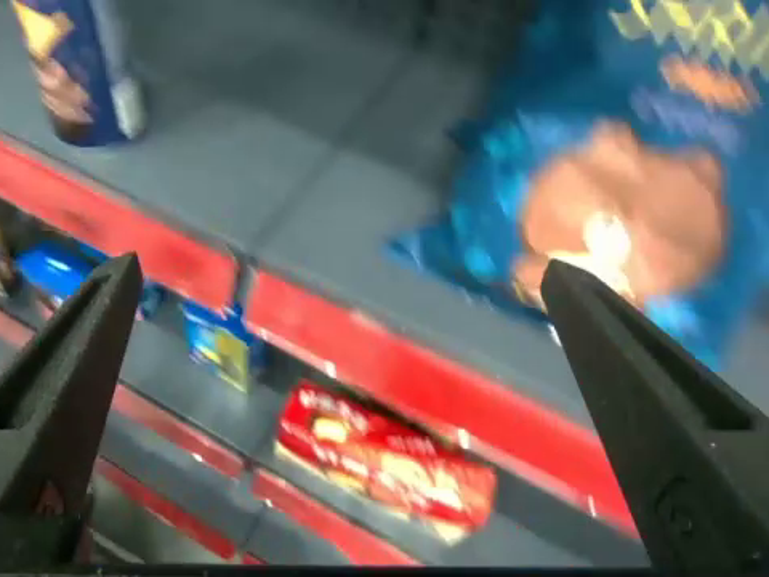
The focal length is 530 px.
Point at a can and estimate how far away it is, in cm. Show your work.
Pixel: (92, 96)
Opposite edges: (39, 80), (124, 53)
Span in pixels = sqrt((124 - 39)^2 + (80 - 53)^2) = 89 px
Actual span ≈ 5.3 cm
Distance from the camera = focal length * actual span / span in pixels = 530 * 5.3 / 89 = 31.6 cm
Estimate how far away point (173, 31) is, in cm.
45.7
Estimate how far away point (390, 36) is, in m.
0.47
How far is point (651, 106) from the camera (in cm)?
22.7
